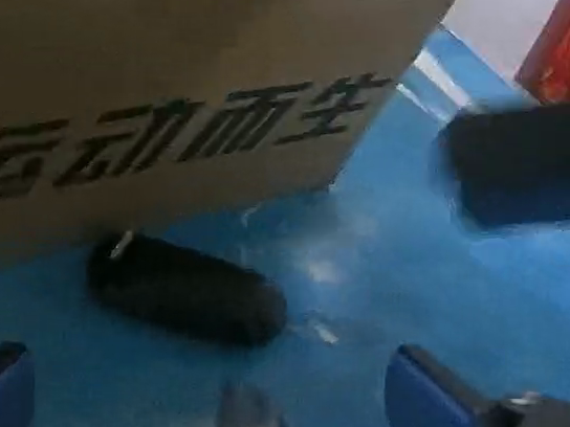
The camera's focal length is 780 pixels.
- Is the black oblong case at (189, 289) narrow enough for fingers limited to a 5 cm opening?
- yes
- To place the black oblong case at (189, 289) at the horizontal centre of the image, should we move it left or right?
- right
